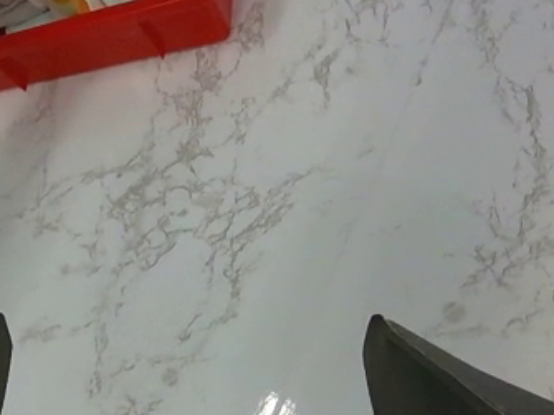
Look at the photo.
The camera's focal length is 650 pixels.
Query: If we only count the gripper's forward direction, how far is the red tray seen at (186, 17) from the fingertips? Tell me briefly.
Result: The axial distance from the jaws to the red tray seen at (186, 17) is 39.0 centimeters.
